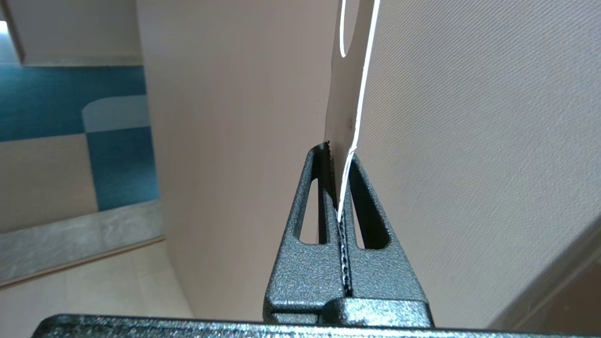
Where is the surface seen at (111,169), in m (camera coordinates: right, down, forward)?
(-0.925, -0.004, 1.481)

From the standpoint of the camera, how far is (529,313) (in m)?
0.148

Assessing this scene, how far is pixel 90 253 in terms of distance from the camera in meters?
1.075

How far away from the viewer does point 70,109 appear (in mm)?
1901

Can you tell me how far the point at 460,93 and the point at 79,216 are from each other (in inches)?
57.34

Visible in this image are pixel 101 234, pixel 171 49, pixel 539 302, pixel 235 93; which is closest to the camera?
pixel 539 302

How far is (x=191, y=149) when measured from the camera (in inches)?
22.83

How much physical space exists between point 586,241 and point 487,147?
0.180 ft

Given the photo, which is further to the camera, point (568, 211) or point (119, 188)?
point (119, 188)

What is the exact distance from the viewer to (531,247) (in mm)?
145

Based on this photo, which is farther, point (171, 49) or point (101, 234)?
point (101, 234)

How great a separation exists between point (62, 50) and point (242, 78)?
295.4cm

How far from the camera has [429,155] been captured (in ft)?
0.585

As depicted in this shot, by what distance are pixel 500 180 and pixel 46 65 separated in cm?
324.2

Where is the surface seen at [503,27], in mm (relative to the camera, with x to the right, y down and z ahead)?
(90, -64, 134)

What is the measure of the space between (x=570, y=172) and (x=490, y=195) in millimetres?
35

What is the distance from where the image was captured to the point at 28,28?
89.54 inches

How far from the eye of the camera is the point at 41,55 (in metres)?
2.387

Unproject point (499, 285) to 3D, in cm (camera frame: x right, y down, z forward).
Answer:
(10.7, 6.2, 16.1)

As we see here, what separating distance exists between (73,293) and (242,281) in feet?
2.644

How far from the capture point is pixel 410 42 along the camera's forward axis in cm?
17.2

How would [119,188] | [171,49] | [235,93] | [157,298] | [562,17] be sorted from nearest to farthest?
[562,17] → [235,93] → [171,49] → [157,298] → [119,188]
